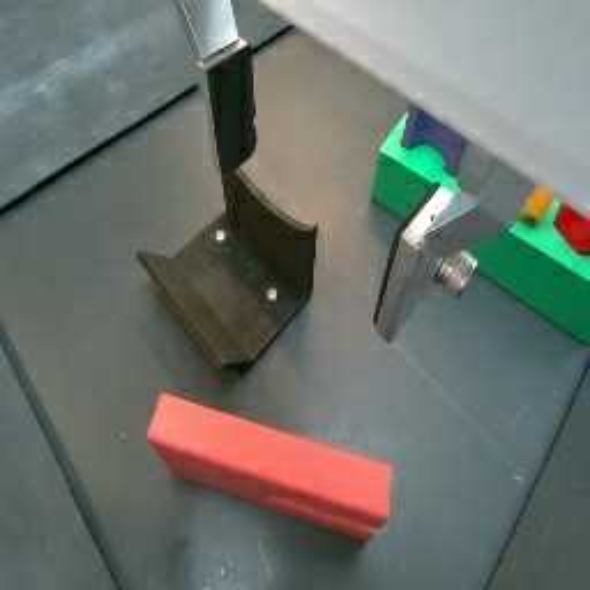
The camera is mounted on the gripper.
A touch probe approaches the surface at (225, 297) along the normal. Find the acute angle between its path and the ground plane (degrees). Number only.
90
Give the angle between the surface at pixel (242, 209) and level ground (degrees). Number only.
90
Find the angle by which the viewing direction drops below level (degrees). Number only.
55
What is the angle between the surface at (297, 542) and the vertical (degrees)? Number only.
90
